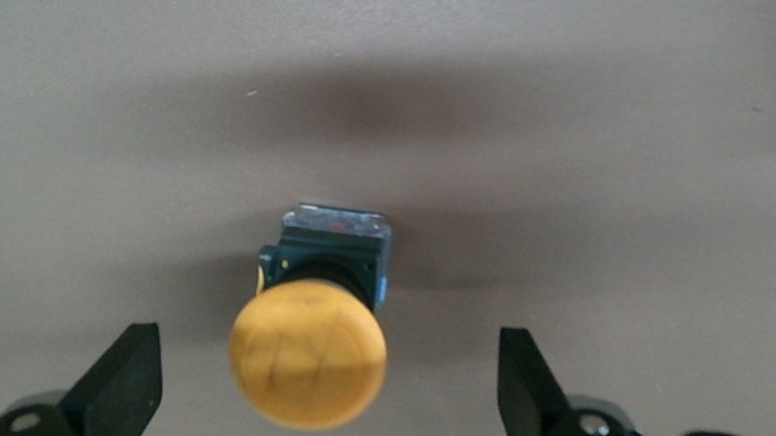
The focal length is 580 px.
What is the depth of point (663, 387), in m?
0.22
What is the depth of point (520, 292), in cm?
21.6
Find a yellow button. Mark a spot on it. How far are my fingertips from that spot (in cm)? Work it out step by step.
Where the fingertips would meet: pixel (335, 343), depth ≈ 16.4 cm
Yellow button: pixel (307, 345), depth ≈ 13.7 cm
Forward = object depth − fingertip depth = 13.7 − 16.4 = -2.7 cm
Right of the fingertips ≈ -0.5 cm
Down from the fingertips ≈ -0.9 cm
Straight-line distance = √(forward² + right² + down²) = √((-2.7)² + (-0.5)² + (-0.9)²) = 2.9 cm
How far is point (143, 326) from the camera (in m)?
0.14
